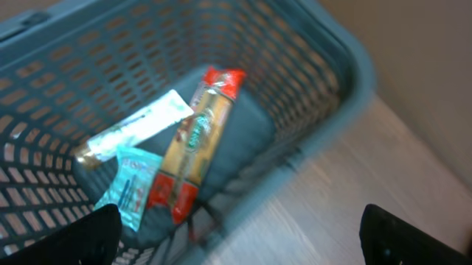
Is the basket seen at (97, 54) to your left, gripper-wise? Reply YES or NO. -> YES
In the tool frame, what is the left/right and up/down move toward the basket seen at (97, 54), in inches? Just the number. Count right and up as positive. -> (-7, 1)
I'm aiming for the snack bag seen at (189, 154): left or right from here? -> left
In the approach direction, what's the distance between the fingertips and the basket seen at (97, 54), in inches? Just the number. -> 10
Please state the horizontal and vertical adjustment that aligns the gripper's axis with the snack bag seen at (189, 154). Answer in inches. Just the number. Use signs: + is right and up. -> (-3, -6)
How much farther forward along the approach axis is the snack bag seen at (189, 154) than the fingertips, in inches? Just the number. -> 12
